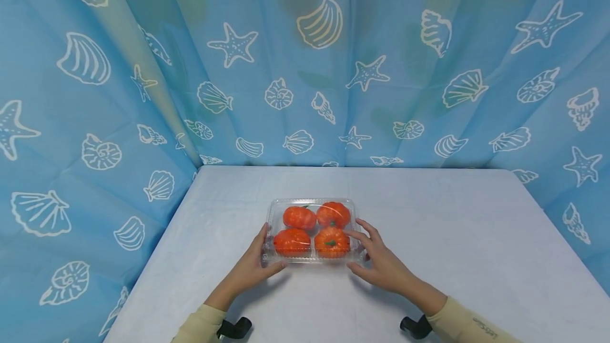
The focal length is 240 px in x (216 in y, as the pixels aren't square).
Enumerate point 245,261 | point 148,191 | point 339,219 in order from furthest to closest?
point 148,191 → point 339,219 → point 245,261

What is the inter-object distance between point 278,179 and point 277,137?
156 mm

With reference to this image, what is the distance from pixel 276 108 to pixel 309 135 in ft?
0.458

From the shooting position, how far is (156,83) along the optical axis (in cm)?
63.1

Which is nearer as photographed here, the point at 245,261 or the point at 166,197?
the point at 245,261

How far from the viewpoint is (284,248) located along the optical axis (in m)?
0.517

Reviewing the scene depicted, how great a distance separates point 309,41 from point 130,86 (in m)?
0.421

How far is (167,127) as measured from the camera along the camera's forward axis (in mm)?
682

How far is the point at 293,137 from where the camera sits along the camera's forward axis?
0.709 meters

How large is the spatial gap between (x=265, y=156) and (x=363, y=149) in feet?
1.027

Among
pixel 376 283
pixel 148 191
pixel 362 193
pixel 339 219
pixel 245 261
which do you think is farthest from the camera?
pixel 362 193

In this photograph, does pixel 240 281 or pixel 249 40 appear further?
pixel 249 40

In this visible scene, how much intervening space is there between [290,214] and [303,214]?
0.108 ft

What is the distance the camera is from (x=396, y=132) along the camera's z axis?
0.644 metres

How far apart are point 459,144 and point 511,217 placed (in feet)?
0.793

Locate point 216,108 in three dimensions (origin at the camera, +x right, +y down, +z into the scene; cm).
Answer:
(-22.0, -18.8, 62.6)

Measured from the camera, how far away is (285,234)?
54.7 centimetres

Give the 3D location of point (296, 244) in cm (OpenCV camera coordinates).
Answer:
(-0.7, 17.7, 52.1)

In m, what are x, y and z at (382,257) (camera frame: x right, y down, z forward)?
(0.156, 0.179, 0.446)

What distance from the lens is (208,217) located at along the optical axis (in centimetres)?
66.5

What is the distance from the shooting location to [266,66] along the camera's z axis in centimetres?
54.5

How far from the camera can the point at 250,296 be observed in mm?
510
